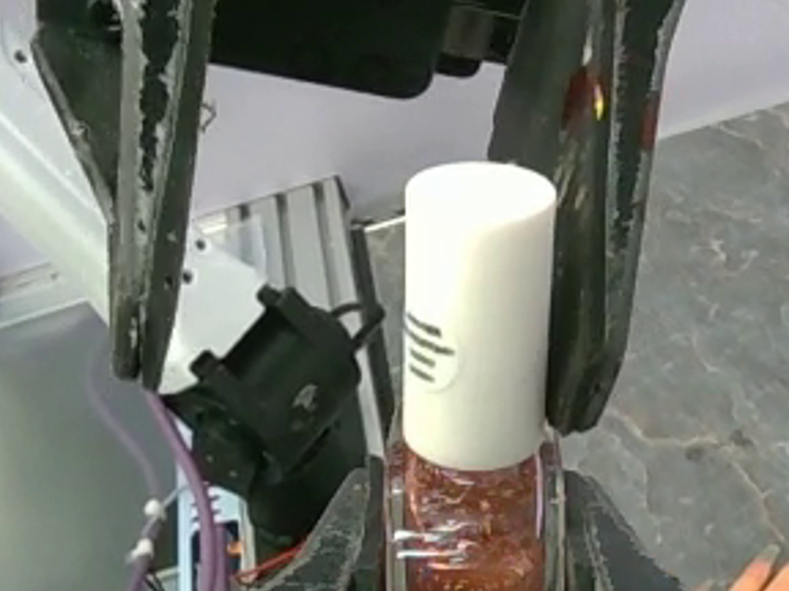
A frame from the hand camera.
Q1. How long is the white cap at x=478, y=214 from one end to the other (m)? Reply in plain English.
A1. My estimate is 0.033 metres.

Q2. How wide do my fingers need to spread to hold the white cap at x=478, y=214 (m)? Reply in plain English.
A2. 0.015 metres, roughly.

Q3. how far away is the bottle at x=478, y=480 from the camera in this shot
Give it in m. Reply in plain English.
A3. It's 0.118 metres away.

